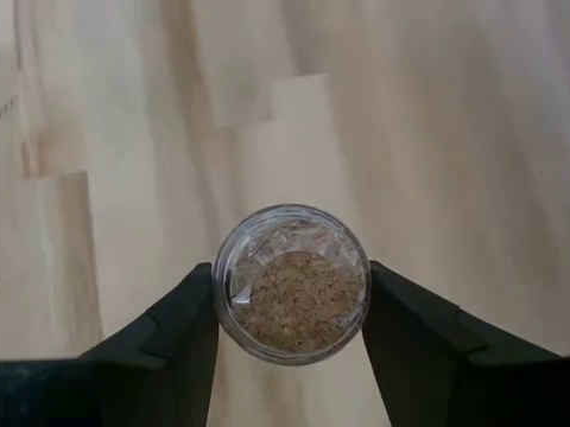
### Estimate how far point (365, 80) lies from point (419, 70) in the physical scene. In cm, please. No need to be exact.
About 4 cm, straight-line.

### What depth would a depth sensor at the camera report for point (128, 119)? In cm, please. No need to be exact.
Roughly 27 cm from the viewpoint.

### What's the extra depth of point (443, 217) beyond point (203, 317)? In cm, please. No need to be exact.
About 20 cm further away.

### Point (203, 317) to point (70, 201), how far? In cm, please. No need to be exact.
~22 cm

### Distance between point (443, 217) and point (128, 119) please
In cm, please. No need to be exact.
It comes to 23 cm.

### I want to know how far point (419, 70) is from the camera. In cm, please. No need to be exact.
About 30 cm from the camera.

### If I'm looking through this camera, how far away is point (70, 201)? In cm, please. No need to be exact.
About 25 cm from the camera.

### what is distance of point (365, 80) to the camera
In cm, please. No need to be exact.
29 cm or so.

